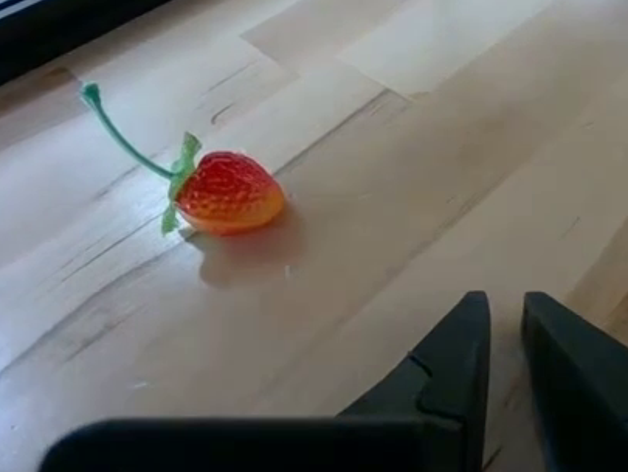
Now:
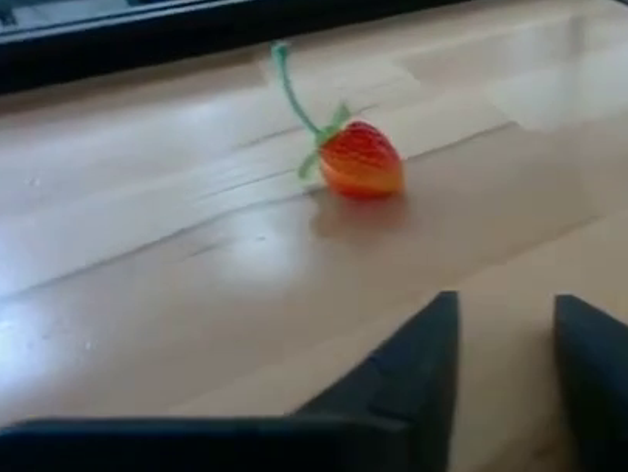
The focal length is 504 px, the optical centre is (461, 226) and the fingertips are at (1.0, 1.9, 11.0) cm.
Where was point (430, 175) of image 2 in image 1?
[313, 178]
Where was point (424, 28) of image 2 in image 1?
out of view
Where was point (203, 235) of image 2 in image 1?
[83, 322]
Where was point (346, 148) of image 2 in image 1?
[205, 192]
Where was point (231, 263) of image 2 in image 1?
[132, 343]
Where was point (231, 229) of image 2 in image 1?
[114, 306]
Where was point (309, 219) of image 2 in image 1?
[197, 270]
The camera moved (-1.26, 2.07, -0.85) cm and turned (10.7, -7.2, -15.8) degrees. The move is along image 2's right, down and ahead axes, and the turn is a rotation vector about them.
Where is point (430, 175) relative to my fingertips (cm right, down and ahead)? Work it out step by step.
Match in image 1: (313, 178)
Lens distortion: small
With the camera's turn undone = (313, 178) rotated by (-10.7, 7.2, 15.8) degrees = (385, 243)
Parallax in y = 243 - 175 = 68 px
Pixels from centre = 243 - 226 = 17 px
Depth = (focal length × move down - pixels from centre × move ahead) / parallax = (504 × 2.07 - 17 × (-0.85)) / 68 = (1043.28 - (-14.45)) / 68 = 1057.73 / 68 = 15.6 cm
Right of the camera = (x - centre x) × depth / focal length = (430 - 461) × 15.6 / 504 = -1.0 cm
Down from the camera = (y - centre y) × depth / focal length = (175 - 226) × 15.6 / 504 = -1.6 cm
Offset = (right, down, depth) - fingertips = (-1.0, -1.6, 15.6) - (1.0, 1.9, 11.0) = (-2.0, -3.5, 4.6) cm
Is that point where the fingertips would close? no
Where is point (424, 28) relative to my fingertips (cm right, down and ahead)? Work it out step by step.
Match in image 1: out of view, so can't triangulate
Depth by eye ≈ 25.2 cm
Right of the camera = (x - centre x) × depth / focal length = (424 - 461) × 25.2 / 504 = -1.8 cm
Down from the camera = (y - centre y) × depth / focal length = (28 - 226) × 25.2 / 504 = -9.9 cm
Offset = (right, down, depth) - fingertips = (-1.8, -9.9, 25.2) - (1.0, 1.9, 11.0) = (-2.8, -11.8, 14.2) cm
Is that point where the fingertips would close? no
